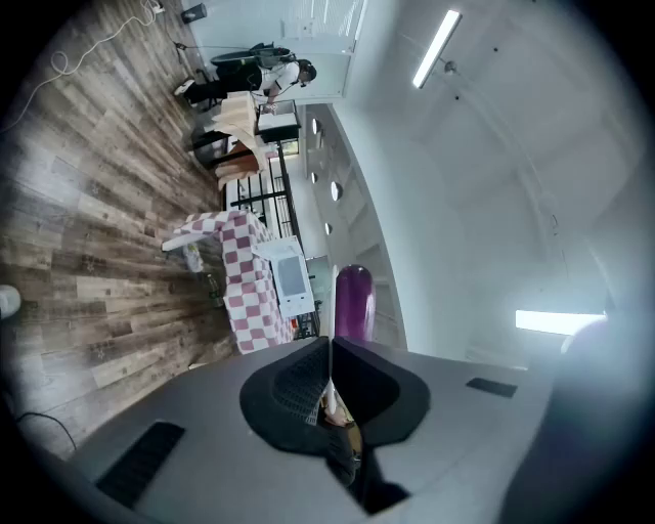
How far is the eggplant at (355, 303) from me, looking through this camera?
The camera is 13.9 cm from the eggplant at (355, 303).

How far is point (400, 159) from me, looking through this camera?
The camera is 238.7 cm from point (400, 159).

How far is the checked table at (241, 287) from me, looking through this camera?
The camera is 79.1 cm from the checked table at (241, 287).

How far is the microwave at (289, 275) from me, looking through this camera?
The camera is 111.2 cm from the microwave at (289, 275).

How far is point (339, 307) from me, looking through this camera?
The camera is 14.1 cm from point (339, 307).

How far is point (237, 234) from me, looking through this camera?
The camera is 82.5 cm from point (237, 234).

